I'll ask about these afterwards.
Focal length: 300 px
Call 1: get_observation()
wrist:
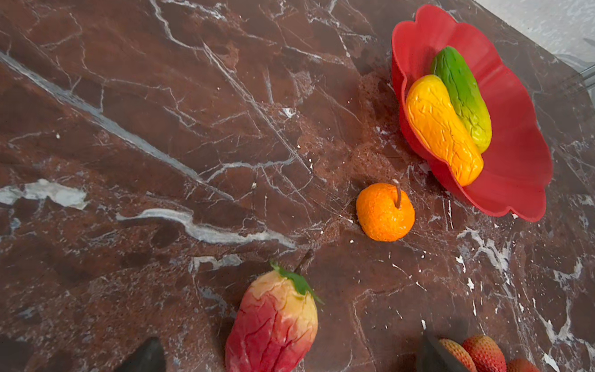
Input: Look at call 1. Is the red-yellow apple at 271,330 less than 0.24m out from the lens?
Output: Yes
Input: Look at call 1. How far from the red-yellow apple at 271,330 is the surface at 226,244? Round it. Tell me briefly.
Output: They're about 0.07m apart.
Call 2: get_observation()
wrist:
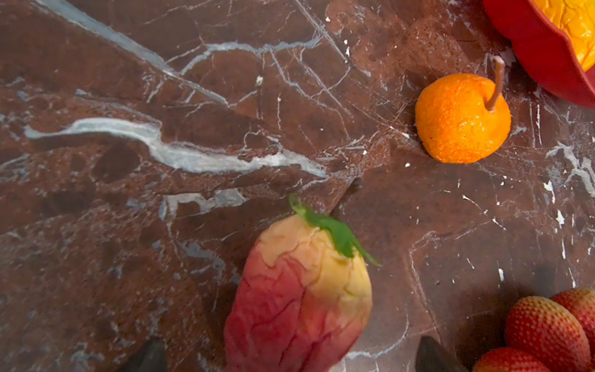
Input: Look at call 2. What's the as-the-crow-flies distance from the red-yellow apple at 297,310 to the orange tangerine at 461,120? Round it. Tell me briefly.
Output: I get 0.13m.
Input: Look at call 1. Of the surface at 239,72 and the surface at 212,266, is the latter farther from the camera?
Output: No
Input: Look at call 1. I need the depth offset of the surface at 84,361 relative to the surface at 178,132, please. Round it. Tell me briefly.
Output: About -0.06m.
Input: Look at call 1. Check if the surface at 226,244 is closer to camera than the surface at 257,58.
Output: Yes
